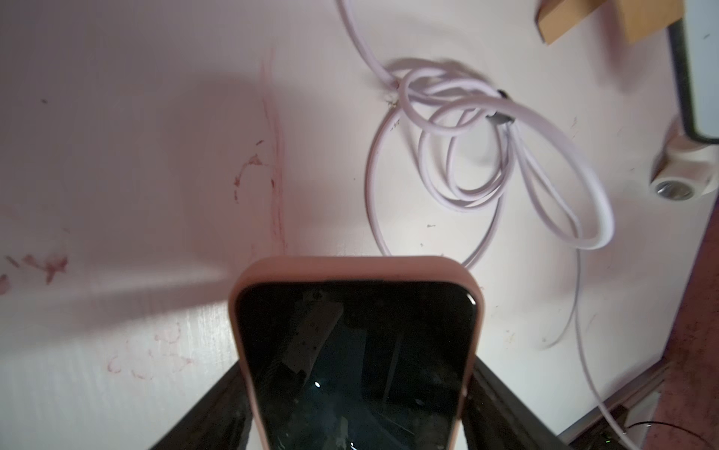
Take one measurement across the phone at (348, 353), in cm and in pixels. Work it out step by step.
True span ≈ 7.7 cm
Edge pixels: (239, 353), (474, 353)
Apparent span = 474 - 239 = 235 px
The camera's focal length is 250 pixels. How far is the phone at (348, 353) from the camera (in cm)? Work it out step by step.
Depth = focal length * true span / apparent span = 250 * 7.7 / 235 = 8.2 cm
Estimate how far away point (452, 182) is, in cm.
15.5
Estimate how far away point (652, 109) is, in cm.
26.3
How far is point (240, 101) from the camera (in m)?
0.10
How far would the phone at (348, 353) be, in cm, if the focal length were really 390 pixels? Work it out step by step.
Depth = focal length * true span / apparent span = 390 * 7.7 / 235 = 12.8 cm
